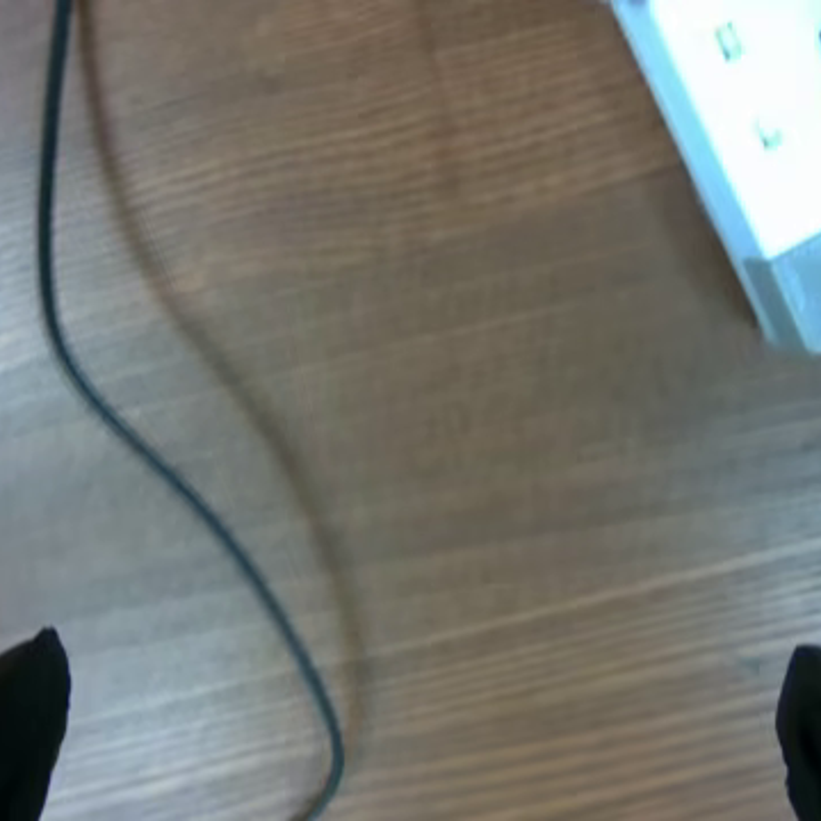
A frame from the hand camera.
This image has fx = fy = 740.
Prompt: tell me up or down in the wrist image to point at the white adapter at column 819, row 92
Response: up

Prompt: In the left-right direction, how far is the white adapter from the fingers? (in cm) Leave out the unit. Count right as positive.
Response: +9.2

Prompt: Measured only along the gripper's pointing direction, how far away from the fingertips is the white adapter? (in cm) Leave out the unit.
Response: 11.6

